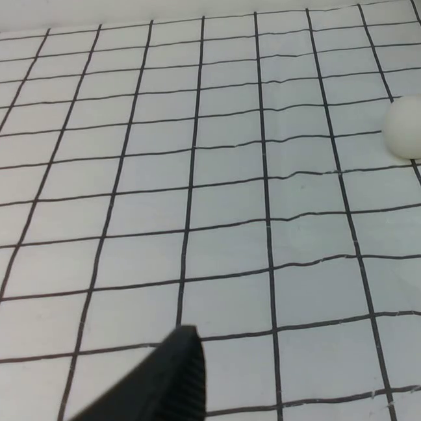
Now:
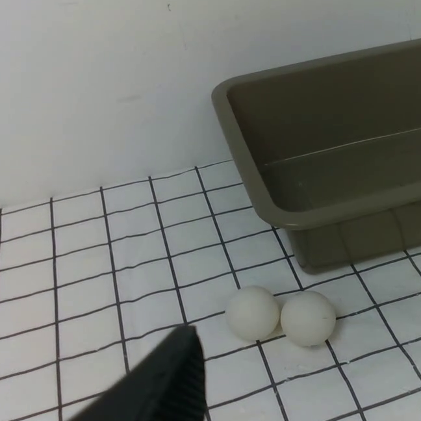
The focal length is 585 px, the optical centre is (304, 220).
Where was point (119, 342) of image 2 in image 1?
[259, 142]
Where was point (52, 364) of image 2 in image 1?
[187, 151]
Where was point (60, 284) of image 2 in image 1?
[203, 87]
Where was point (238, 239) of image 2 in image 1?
[399, 70]
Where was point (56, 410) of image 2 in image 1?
[186, 189]
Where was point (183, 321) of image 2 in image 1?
[328, 135]
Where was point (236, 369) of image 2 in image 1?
[386, 183]
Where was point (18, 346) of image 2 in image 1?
[155, 131]
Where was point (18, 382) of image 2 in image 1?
[151, 160]
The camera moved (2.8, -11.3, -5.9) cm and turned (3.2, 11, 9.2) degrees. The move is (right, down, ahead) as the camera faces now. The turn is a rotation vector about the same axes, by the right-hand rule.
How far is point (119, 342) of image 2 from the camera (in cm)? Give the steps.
Same point in image 1: (259, 142)
Lens distortion: small
Without the rotation = (259, 142) rotated by (-3.2, -11, -9.2) degrees = (134, 190)
Disparity in y = 190 − 342 = -152 px
Pixels from centre = 190 − 220 = -30 px
Depth = (focal length × move down − pixels from centre × move ahead) ÷ disparity = (585 × (-11.3) − (-30) × (-5.9)) ÷ (-152) = (-6610.5 − 177) ÷ (-152) = -6787.5 ÷ (-152) = 44.7 cm
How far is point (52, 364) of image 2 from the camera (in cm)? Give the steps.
Same point in image 1: (187, 151)
Lens distortion: small
Without the rotation = (187, 151) rotated by (-3.2, -11, -9.2) degrees = (58, 211)
Disparity in y = 211 − 364 = -153 px
Pixels from centre = 211 − 220 = -9 px
Depth = (focal length × move down − pixels from centre × move ahead) ÷ disparity = (585 × (-11.3) − (-9) × (-5.9)) ÷ (-153) = (-6610.5 − 53.1) ÷ (-153) = -6663.6 ÷ (-153) = 43.6 cm
